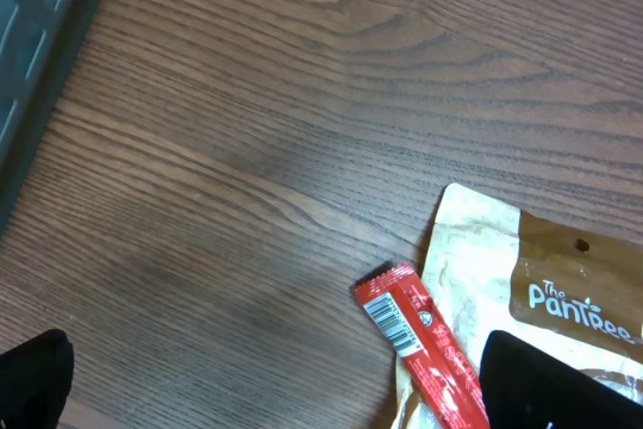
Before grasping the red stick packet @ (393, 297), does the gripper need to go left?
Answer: no
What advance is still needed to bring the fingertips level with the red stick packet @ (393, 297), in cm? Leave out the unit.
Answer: 9.5
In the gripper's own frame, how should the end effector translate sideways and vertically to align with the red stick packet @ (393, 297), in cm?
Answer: right: 6.5 / down: 5.7
